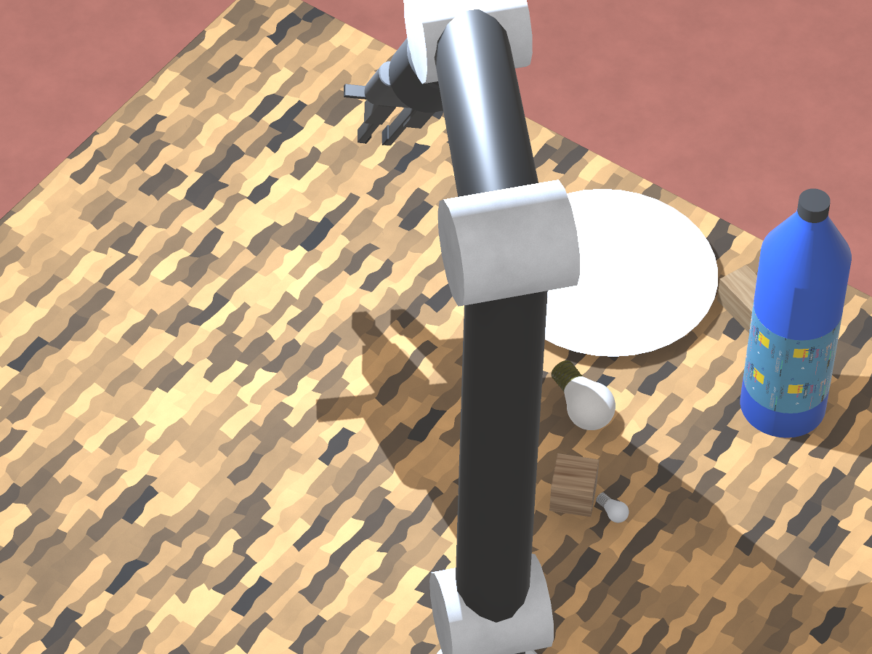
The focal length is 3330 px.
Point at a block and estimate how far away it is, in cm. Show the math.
Location: (574, 485)
Endpoints: (569, 513), (578, 457)
Apparent size = √((578 - 569)² + (513 - 457)²) = 57 px
Real size ≈ 5.6 cm
Depth = focal length × real size / apparent size = 3330 × 5.6 / 57 = 327.2 cm
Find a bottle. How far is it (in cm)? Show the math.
Location: (796, 320)
Endpoints: (753, 305), (841, 320)
Apparent size = √((841 - 753)² + (320 - 305)²) = 89 px
Real size ≈ 8.7 cm
Depth = focal length × real size / apparent size = 3330 × 8.7 / 89 = 325.5 cm
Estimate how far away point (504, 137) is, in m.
2.736
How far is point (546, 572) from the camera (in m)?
3.267
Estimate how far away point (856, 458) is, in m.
3.364
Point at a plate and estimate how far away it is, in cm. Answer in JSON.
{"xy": [631, 277], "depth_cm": 350.9}
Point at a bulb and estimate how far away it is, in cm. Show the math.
Location: (613, 508)
Endpoints: (600, 493), (625, 519)
Apparent size = √((625 - 600)² + (519 - 493)²) = 36 px
Real size ≈ 3.7 cm
Depth = focal length × real size / apparent size = 3330 × 3.7 / 36 = 342.2 cm
